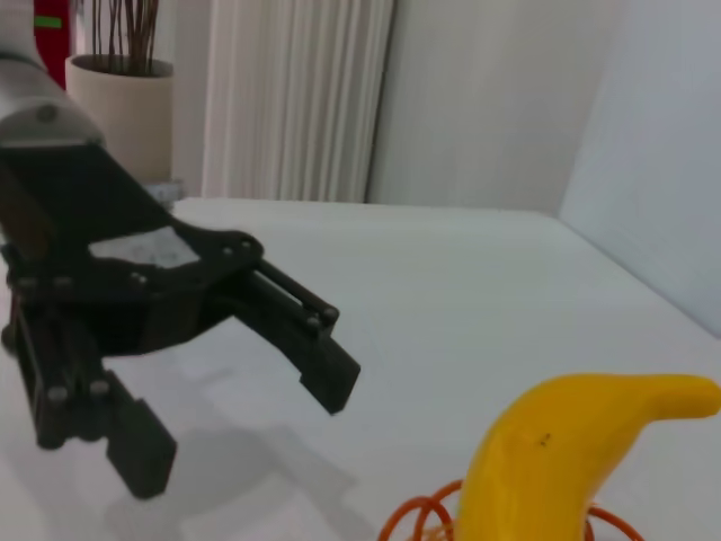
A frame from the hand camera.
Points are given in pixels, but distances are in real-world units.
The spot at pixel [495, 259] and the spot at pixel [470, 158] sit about 0.495 m from each other.
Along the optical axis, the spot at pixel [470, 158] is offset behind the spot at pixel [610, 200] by 0.392 m.
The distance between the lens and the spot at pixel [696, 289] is 0.558 m.
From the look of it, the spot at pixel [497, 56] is 0.983 m from the camera.
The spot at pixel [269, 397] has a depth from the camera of 0.375 m.
